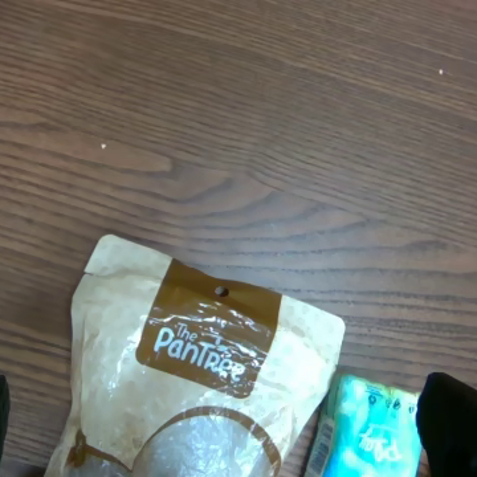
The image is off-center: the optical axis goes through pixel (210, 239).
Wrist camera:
[request] In meters, what is the displacement from the camera's optical center to the brown Pantree pouch? Use the axes x right, y down, z forward.
[reply] (-0.002, 0.061, 0.230)
[request] Using a camera-centered coordinate system with x right, y down, z forward, where is the small teal packet, in meters?
[reply] (0.085, 0.111, 0.230)
